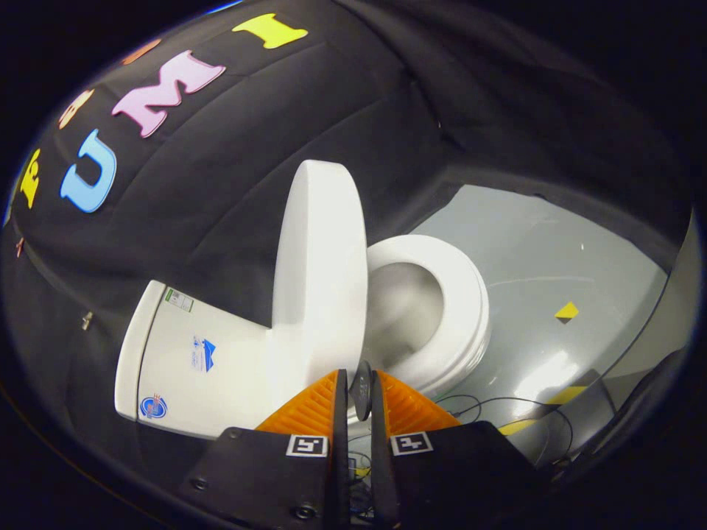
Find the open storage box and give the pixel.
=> Not found
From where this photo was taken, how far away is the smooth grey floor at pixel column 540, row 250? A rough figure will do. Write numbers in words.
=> Twenty-five inches
